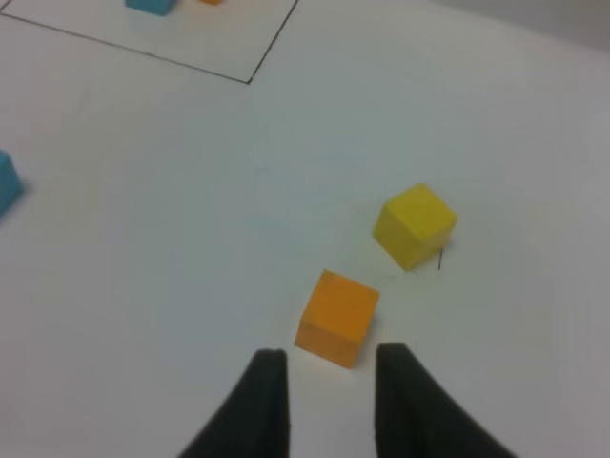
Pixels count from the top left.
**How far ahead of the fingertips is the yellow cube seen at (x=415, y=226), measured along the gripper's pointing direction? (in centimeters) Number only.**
27.7

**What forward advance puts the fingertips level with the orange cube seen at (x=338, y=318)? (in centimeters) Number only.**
21.1

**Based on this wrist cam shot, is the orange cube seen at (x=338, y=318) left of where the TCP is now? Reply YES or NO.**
NO

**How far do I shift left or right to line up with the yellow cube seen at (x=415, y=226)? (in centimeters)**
8.2 to the right

